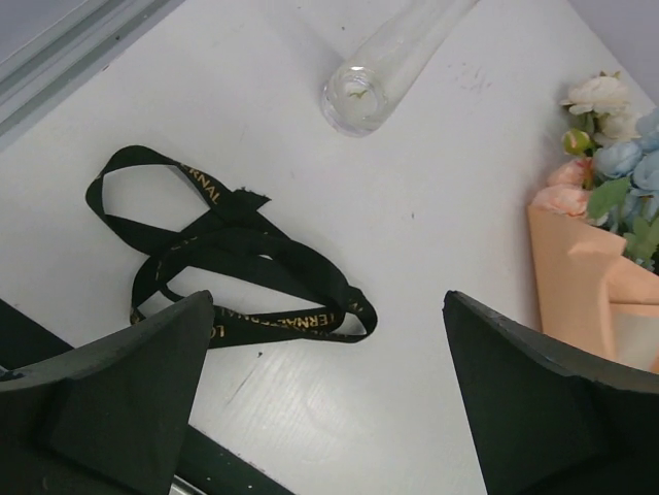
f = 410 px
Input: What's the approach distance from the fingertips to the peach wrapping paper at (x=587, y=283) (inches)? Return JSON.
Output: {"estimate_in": 5.4}
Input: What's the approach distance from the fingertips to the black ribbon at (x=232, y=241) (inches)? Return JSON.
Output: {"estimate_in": 5.4}
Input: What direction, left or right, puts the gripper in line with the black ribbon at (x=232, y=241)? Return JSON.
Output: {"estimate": "left"}
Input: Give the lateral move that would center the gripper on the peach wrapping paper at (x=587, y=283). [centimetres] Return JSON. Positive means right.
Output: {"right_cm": 24.4}
